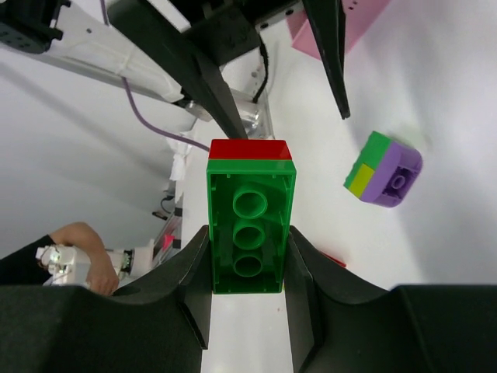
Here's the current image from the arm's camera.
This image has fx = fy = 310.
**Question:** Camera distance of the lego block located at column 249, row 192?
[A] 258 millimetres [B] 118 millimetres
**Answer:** B

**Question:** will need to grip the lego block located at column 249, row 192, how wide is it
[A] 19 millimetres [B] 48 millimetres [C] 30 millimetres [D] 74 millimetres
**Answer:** C

